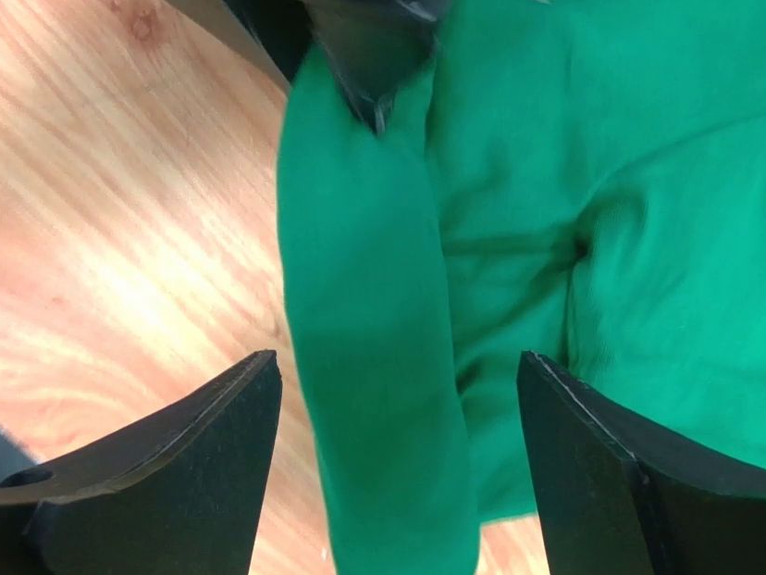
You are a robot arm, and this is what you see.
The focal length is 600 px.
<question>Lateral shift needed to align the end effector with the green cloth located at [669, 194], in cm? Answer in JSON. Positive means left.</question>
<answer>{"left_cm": -9.4}</answer>
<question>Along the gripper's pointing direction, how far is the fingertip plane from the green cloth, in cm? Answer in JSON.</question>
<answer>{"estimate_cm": 7.9}</answer>
